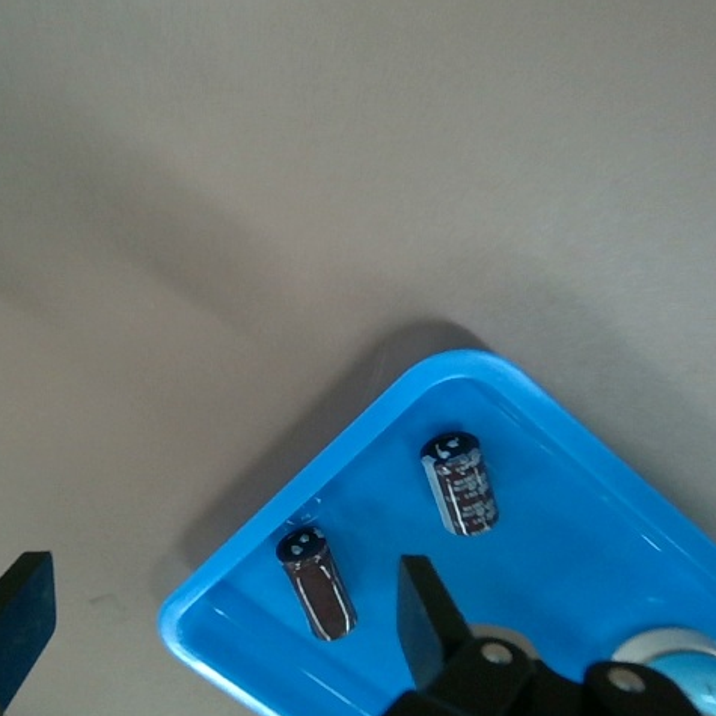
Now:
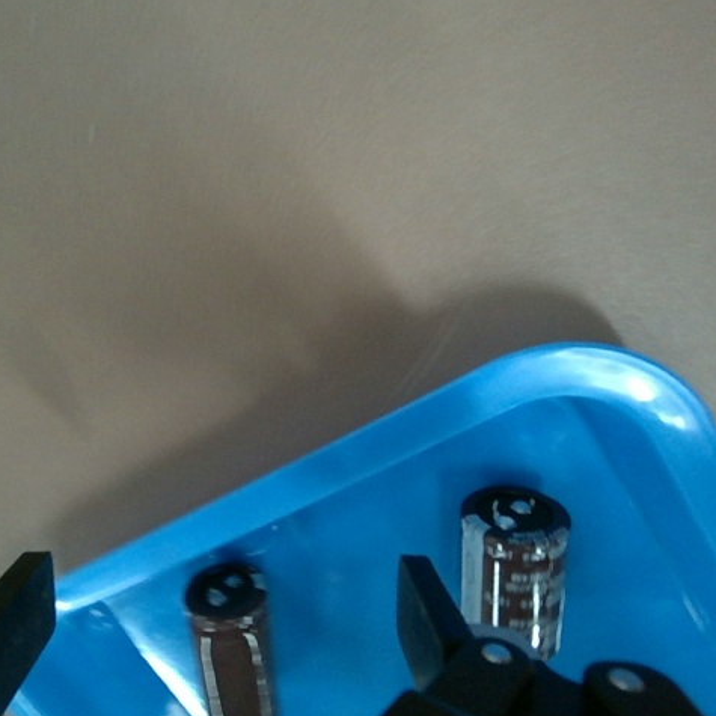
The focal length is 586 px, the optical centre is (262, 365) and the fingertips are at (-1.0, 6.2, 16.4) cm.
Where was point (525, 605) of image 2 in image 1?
[467, 496]
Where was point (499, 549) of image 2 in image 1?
[444, 470]
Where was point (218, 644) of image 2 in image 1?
[305, 579]
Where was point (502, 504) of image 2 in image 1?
[441, 445]
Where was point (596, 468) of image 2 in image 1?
[488, 409]
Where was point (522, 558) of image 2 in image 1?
[456, 471]
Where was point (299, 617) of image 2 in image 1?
[350, 548]
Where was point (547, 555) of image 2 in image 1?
[470, 465]
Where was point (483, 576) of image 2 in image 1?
[441, 488]
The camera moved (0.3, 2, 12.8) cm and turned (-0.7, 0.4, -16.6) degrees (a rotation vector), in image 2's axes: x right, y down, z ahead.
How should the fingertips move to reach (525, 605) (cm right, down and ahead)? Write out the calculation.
Match in image 1: (467, 496)
Lens distortion: small
Without the rotation = (467, 496) rotated by (0.7, -0.4, 16.6) degrees = (417, 540)
Parallax in x = 417 - 525 = -108 px
Pixels from centre = 417 - 262 = 155 px
Depth = (focal length × move right - pixels from centre × move ahead) / parallax = (586 × 0.3 - 155 × 12.8) / (-108) = (175.8 - 1984) / (-108) = -1808.2 / (-108) = 16.7 cm
Right of the camera = (x - centre x) × depth / focal length = (525 - 262) × 16.7 / 586 = 7.5 cm
Down from the camera = (y - centre y) × depth / focal length = (605 - 365) × 16.7 / 586 = 6.8 cm
Offset = (right, down, depth) - fingertips = (7.5, 6.8, 16.7) - (-1.0, 6.2, 16.4) = (8.5, 0.6, 0.3) cm
Between the fingers? no
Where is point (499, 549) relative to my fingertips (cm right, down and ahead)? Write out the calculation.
Match in image 1: (444, 470)
Lens distortion: small
Without the rotation = (444, 470) rotated by (0.7, -0.4, 16.6) degrees = (403, 509)
Parallax in x = 403 - 499 = -96 px
Pixels from centre = 403 - 262 = 141 px
Depth = (focal length × move right - pixels from centre × move ahead) / parallax = (586 × 0.3 - 141 × 12.8) / (-96) = (175.8 - 1804.8) / (-96) = -1629 / (-96) = 17.0 cm
Right of the camera = (x - centre x) × depth / focal length = (499 - 262) × 17.0 / 586 = 6.9 cm
Down from the camera = (y - centre y) × depth / focal length = (549 - 365) × 17.0 / 586 = 5.3 cm
Offset = (right, down, depth) - fingertips = (6.9, 5.3, 17.0) - (-1.0, 6.2, 16.4) = (7.9, -0.9, 0.6) cm
Between the fingers? no
